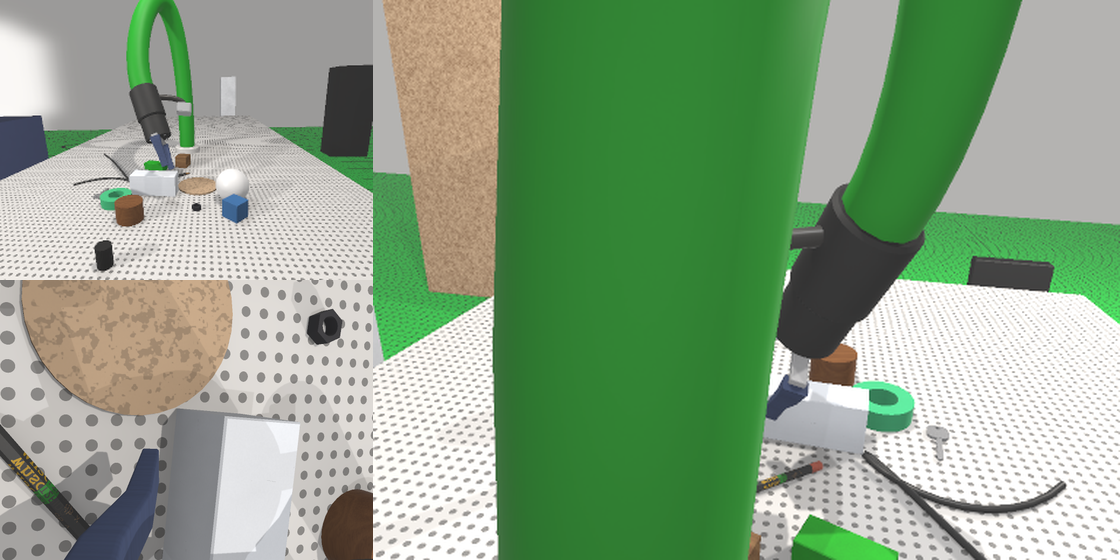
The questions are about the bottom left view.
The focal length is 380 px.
Is the coaster seen at (129, 329) more distant from the camera than 10 inches? No.
From where the camera is, is the cylinder seen at (361, 527) the more distant one compared to the pencil seen at (30, 474)? Yes.
Give me the depth of the block seen at (229, 494). Round it. 6 inches.
Tell me which of the spot at (203, 376) and the nut seen at (330, 324) is more distant from the lens. The nut seen at (330, 324).
The spot at (311, 335) closer than 10 inches to the lens? Yes.
Is the spot at (319, 486) more than 20 inches from where the picture was taken? No.
Is the spot at (238, 391) in excess of 10 inches from the lens? No.
Which is further into the scene, the spot at (0, 438) or the spot at (202, 376)? The spot at (202, 376).
